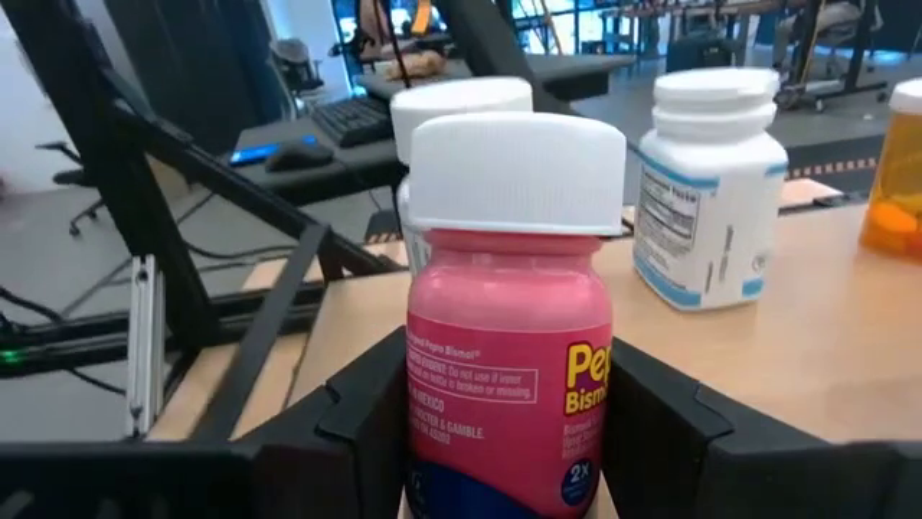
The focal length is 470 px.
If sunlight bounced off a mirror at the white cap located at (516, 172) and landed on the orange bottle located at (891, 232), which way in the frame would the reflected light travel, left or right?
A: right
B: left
A
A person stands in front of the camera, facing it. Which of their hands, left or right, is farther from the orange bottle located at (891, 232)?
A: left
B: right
B
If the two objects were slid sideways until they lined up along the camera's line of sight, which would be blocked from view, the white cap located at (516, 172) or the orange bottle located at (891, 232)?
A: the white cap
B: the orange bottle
B
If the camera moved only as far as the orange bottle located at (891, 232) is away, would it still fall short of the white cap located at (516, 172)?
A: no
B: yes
A
